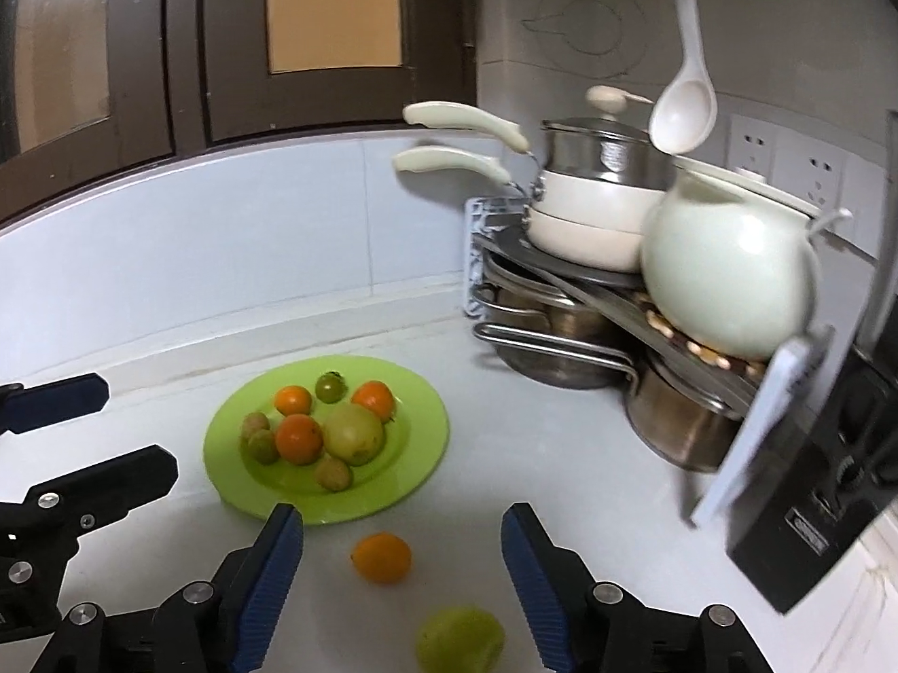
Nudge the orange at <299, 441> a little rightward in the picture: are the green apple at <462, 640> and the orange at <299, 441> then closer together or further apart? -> closer together
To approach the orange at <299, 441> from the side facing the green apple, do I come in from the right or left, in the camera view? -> right
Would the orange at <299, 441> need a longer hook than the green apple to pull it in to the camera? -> yes
